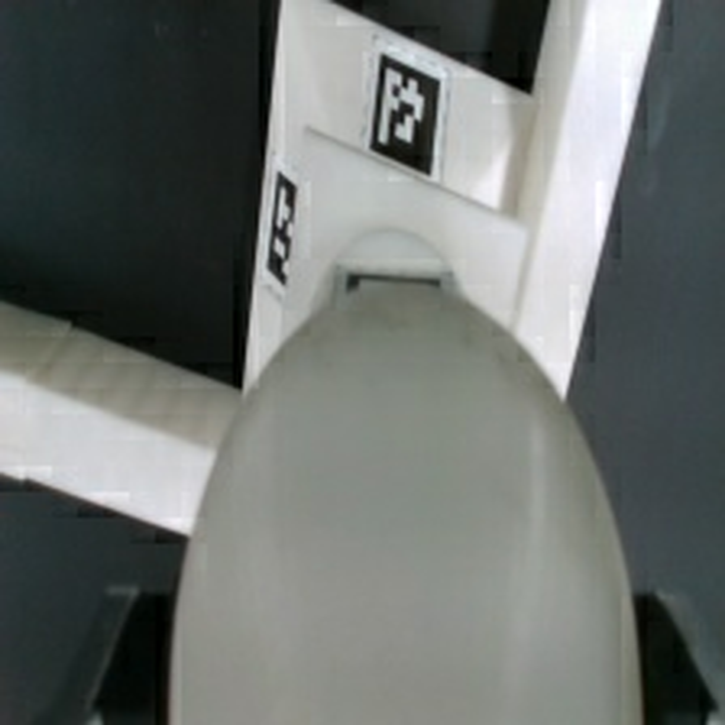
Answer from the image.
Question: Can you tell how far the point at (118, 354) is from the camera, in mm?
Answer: Somewhere near 196 millimetres.

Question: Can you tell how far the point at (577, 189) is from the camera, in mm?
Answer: Somewhere near 165 millimetres.

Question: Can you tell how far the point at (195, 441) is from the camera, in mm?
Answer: Somewhere near 181 millimetres.

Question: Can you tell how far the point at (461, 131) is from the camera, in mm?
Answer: Somewhere near 170 millimetres.

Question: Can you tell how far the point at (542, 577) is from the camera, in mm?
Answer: Somewhere near 74 millimetres.

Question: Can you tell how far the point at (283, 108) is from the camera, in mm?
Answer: Somewhere near 168 millimetres.

